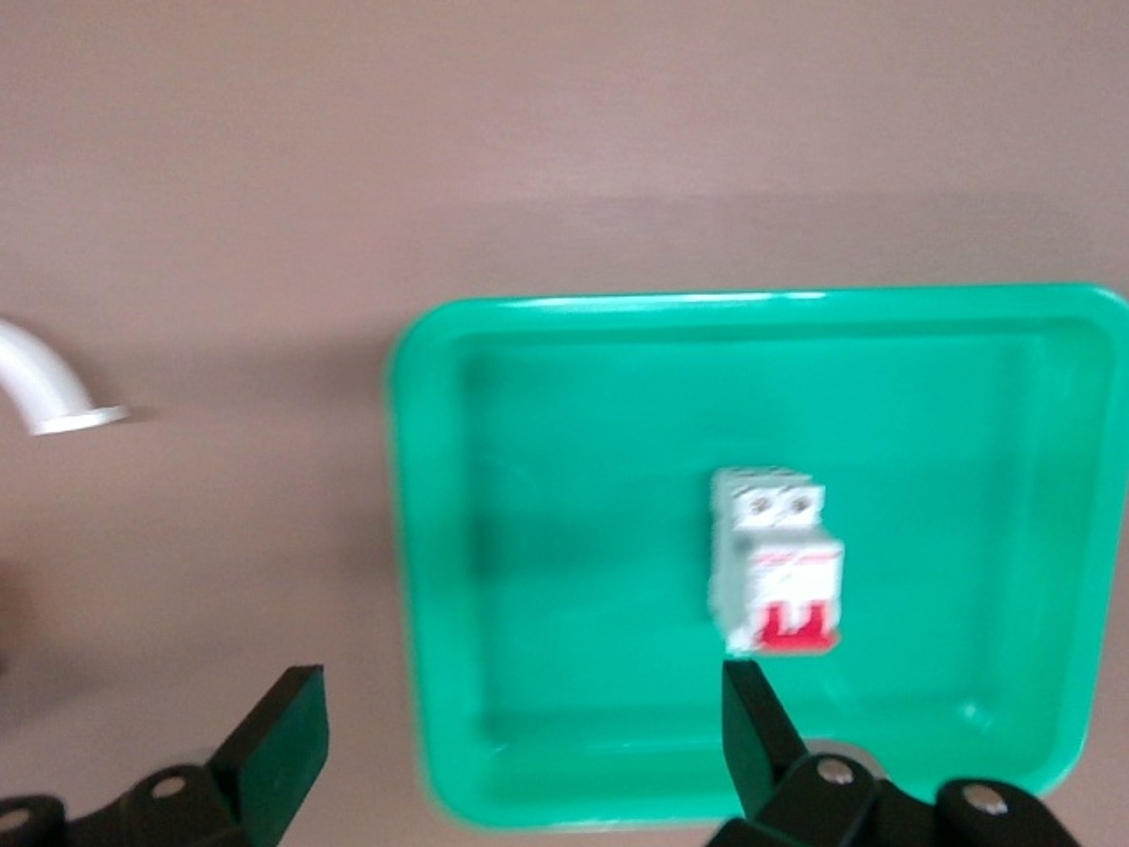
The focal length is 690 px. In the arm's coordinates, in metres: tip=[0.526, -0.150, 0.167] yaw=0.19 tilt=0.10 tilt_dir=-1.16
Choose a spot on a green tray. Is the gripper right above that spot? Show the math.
Green tray: pixel (567, 424)
Going straight down, the gripper lands at: (535, 477)
Gap right in the image ≈ 0.015 m
Gap up in the image ≈ 0.027 m
Image right, in the arm's axes = (cos(yaw), sin(yaw)) = (cos(0.19), sin(0.19)) = (0.982, 0.189)
Image up, in the arm's axes = (-sin(yaw), cos(yaw)) = (-0.189, 0.982)
Move = gap right × image right + gap up × image up = 0.015 × (0.982, 0.189) + 0.027 × (-0.189, 0.982) = (0.010, 0.029) m
Goal = tip + move = (0.526, -0.150) + (0.010, 0.029) = (0.536, -0.121) m
Distance to move = √(0.010² + 0.029²) = 0.031 m
Lined up (within 0.02 m)? 0.031 ≥ 0.02, so no
